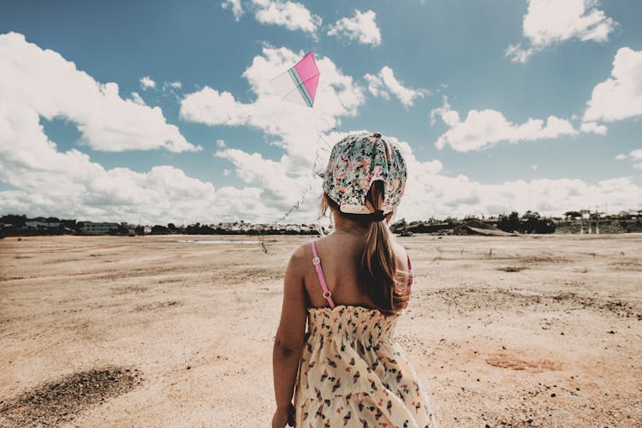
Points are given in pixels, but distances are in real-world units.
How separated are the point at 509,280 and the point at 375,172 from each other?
11147mm

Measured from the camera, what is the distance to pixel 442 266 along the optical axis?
13.9m

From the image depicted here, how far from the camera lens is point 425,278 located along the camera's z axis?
1118 cm

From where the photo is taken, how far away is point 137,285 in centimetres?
1064

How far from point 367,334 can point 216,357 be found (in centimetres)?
434

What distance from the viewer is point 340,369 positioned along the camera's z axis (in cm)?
145

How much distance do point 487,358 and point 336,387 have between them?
14.5 feet

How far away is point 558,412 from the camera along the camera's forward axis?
3512 millimetres

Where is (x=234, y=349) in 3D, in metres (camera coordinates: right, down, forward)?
(-1.43, 2.26, 5.35)

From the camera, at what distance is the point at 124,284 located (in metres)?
10.8

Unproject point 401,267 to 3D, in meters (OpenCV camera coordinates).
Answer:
(0.42, 0.28, 1.69)

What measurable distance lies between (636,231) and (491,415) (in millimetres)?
65666

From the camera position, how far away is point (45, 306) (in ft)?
25.8

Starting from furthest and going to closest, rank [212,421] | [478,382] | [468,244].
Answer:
[468,244] > [478,382] > [212,421]

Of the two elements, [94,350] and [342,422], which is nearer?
[342,422]

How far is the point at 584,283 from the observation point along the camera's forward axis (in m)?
9.63

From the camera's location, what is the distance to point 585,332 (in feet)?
18.7

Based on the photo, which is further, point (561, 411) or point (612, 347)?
point (612, 347)

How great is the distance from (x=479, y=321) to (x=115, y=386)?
6344 millimetres

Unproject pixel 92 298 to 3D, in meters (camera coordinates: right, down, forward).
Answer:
(-6.28, 2.31, 8.83)

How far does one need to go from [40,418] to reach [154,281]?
27.4 feet

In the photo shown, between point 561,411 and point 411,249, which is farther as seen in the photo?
point 411,249

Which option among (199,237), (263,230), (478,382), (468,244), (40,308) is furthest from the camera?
(263,230)
